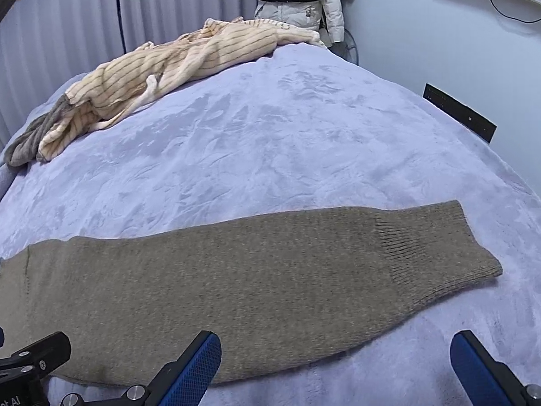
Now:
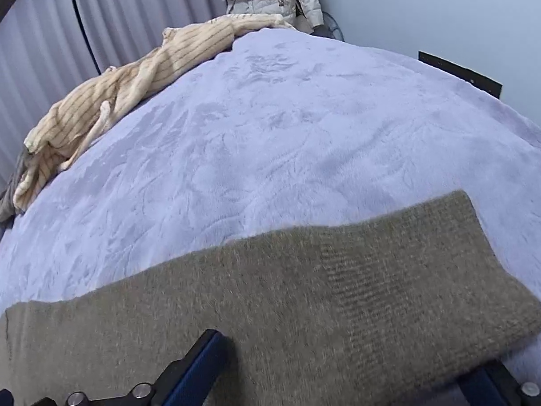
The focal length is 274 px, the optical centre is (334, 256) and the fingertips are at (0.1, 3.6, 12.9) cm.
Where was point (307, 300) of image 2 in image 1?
[366, 249]
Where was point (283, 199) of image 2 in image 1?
[347, 190]
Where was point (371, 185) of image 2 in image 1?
[403, 191]
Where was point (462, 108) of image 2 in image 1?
[461, 152]
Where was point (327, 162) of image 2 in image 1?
[375, 172]
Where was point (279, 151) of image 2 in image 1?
[339, 158]
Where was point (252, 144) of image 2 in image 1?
[316, 148]
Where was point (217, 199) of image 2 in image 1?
[296, 181]
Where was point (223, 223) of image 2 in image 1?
[302, 197]
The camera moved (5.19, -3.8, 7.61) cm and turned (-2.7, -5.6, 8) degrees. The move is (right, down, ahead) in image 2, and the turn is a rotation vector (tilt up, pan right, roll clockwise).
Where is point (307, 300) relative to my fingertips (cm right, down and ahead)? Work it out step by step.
In image 1: (366, 249)
Lens distortion: small
Without the rotation = (366, 249) rotated by (2.7, 5.6, -8) degrees = (391, 230)
Shift in x = 391 - 307 = 84 px
Pixels from centre = 391 - 334 = 57 px
Depth = (focal length · move right - pixels from centre · move ahead) / shift = (274 · 5.19 - 57 · 7.61) / 84 = (1422.06 - 433.77) / 84 = 988.29 / 84 = 11.8 cm
Right of the camera = (x - centre x) · depth / focal length = (307 - 334) · 11.8 / 274 = -1.2 cm
Down from the camera = (y - centre y) · depth / focal length = (300 - 256) · 11.8 / 274 = 1.9 cm
From the fingertips = (right, down, depth) - fingertips = (-1.2, 1.9, 11.8) - (0.1, 3.6, 12.9) = (-1.3, -1.7, -1.1) cm
Between the fingers? no
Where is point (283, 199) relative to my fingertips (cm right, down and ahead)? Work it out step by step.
In image 1: (347, 190)
Lens distortion: small
Without the rotation = (347, 190) rotated by (2.7, 5.6, -8) degrees = (364, 173)
Shift in x = 364 - 283 = 81 px
Pixels from centre = 364 - 334 = 30 px
Depth = (focal length · move right - pixels from centre · move ahead) / shift = (274 · 5.19 - 30 · 7.61) / 81 = (1422.06 - 228.3) / 81 = 1193.76 / 81 = 14.7 cm
Right of the camera = (x - centre x) · depth / focal length = (283 - 334) · 14.7 / 274 = -2.7 cm
Down from the camera = (y - centre y) · depth / focal length = (199 - 256) · 14.7 / 274 = -3.1 cm
From the fingertips = (right, down, depth) - fingertips = (-2.7, -3.1, 14.7) - (0.1, 3.6, 12.9) = (-2.8, -6.7, 1.8) cm
Between the fingers? no
